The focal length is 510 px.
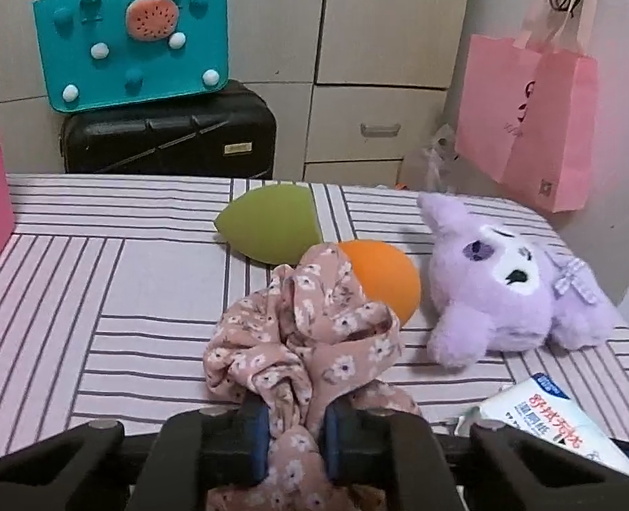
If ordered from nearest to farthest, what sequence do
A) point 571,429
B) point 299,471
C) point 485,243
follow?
point 299,471
point 571,429
point 485,243

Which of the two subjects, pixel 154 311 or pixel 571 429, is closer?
pixel 571 429

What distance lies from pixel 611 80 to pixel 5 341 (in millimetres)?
845

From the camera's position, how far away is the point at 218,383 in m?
0.14

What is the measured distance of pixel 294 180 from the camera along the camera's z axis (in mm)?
1155

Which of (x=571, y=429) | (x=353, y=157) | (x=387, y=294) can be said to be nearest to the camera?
(x=571, y=429)

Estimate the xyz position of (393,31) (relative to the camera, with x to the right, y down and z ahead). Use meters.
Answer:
(0.174, -0.482, 1.011)

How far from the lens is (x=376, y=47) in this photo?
3.355ft

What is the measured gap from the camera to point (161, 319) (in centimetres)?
21.0

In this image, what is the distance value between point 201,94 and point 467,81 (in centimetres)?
51.1

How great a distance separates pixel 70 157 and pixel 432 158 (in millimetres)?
769

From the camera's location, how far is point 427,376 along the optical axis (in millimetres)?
205

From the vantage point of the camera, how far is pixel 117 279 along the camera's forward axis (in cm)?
22.7

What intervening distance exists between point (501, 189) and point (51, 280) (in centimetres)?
91.0

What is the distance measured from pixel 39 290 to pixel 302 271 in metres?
0.14

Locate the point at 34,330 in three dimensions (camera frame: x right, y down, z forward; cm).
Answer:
(-12.0, 3.2, 19.2)

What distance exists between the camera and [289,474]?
0.378 ft

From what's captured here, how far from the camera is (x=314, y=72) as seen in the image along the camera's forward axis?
3.322 ft

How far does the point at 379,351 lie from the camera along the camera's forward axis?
5.40 inches

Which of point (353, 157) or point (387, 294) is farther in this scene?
point (353, 157)

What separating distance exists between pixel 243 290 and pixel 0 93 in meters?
0.85

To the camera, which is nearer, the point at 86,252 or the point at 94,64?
the point at 86,252

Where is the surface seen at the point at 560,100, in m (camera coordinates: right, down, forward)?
(0.393, -0.247, 0.715)
